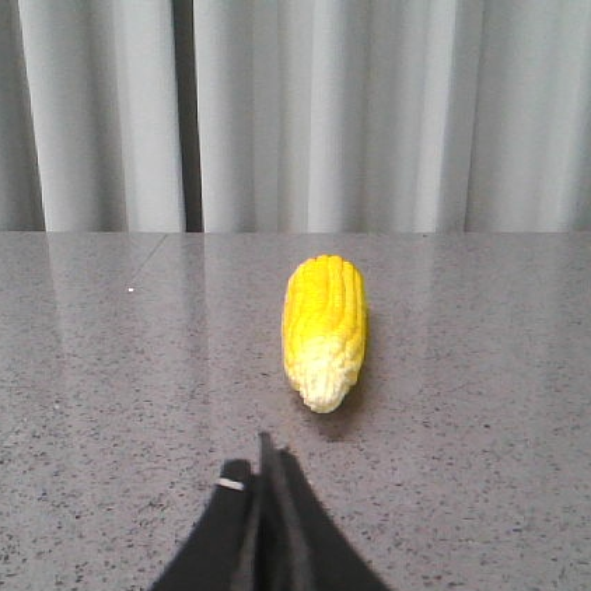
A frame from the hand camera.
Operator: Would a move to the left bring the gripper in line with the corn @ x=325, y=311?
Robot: no
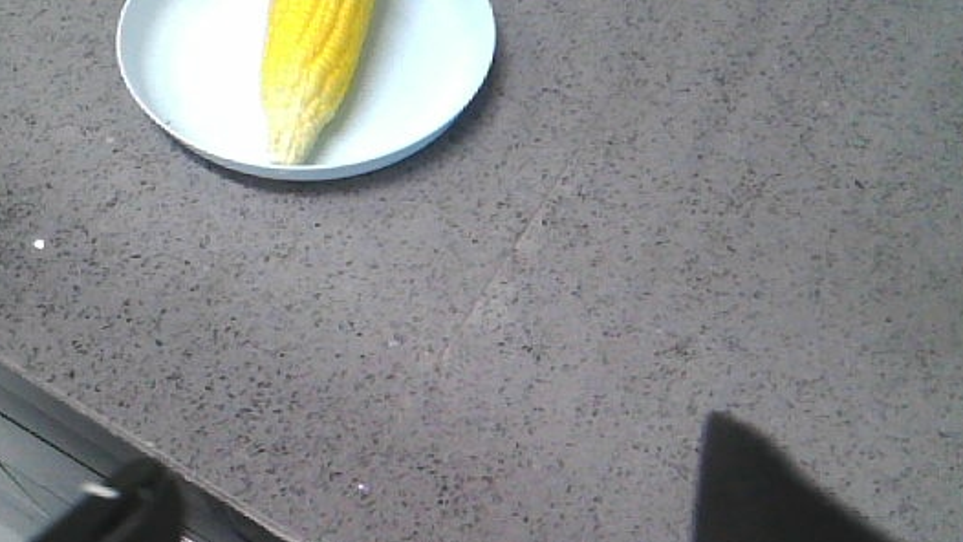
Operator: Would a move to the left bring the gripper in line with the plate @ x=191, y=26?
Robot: yes
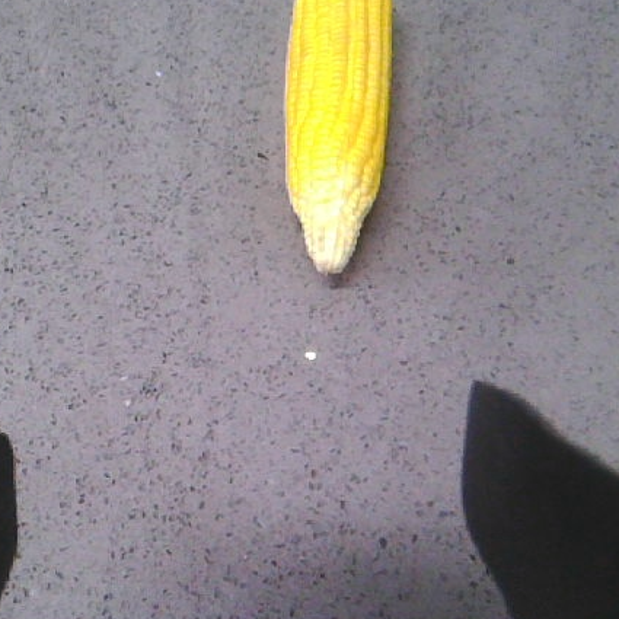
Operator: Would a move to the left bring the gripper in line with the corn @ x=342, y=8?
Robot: no
